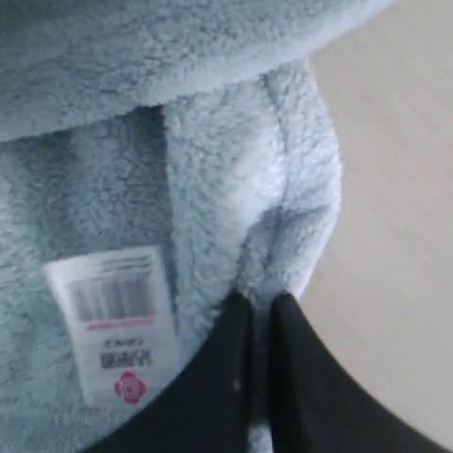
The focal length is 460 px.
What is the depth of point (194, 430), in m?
0.063
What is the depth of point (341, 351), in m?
0.136
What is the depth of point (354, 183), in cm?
13.4
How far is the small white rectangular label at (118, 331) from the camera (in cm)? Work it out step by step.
Physical size ≈ 2.9 cm
Edge pixels: (71, 342), (173, 319)
Size in pixels = √((173 − 71)² + (342 − 319)²) = 105 px
Distance from the camera = focal length × physical size / size in pixels = 460 × 2.9 / 105 = 12.7 cm
